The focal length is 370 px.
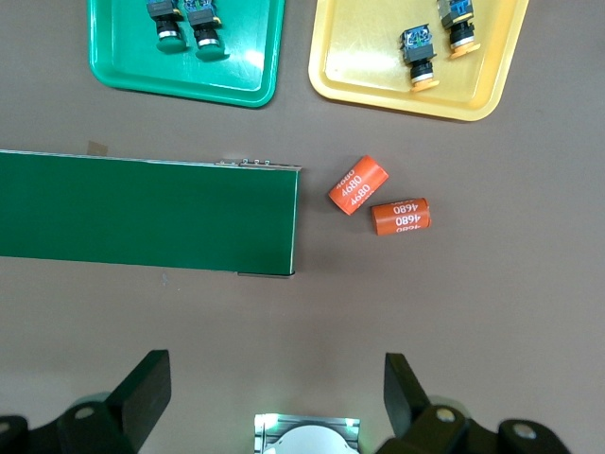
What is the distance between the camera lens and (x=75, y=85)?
52.1cm

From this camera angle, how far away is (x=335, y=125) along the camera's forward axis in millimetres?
534

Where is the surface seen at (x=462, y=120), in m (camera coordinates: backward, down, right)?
(-0.531, -0.157, 0.230)

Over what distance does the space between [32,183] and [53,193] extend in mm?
29

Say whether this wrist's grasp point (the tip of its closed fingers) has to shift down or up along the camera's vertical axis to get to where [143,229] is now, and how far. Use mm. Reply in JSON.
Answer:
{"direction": "up", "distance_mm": 59}

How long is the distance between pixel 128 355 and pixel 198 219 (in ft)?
1.07

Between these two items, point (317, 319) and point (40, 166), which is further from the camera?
point (317, 319)

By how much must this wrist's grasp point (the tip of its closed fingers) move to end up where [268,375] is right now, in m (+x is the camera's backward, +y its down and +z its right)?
(-0.494, 0.204, -0.054)

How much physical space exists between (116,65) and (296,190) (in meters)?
0.31

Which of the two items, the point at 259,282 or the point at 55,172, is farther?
the point at 259,282

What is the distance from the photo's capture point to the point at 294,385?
66.4 cm

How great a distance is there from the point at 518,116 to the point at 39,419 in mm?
987

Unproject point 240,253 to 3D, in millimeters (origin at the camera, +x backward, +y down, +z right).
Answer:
(-518, 36, -91)

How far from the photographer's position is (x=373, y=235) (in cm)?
58.2

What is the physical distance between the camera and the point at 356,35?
1.640ft

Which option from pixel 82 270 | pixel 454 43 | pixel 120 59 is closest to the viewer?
pixel 454 43

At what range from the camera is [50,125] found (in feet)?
1.76

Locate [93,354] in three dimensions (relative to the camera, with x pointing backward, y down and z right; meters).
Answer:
(-0.650, 0.225, -0.380)

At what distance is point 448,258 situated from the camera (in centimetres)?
59.2

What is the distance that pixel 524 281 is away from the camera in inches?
23.67

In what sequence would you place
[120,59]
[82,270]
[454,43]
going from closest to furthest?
[454,43] < [120,59] < [82,270]

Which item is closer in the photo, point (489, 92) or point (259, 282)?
point (489, 92)

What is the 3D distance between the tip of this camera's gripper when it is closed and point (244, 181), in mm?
354

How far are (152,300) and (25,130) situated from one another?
0.32m

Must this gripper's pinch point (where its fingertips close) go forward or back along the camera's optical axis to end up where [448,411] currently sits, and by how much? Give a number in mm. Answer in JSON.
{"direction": "back", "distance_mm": 59}

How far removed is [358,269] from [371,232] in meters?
0.07

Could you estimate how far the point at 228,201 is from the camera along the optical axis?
0.50 m
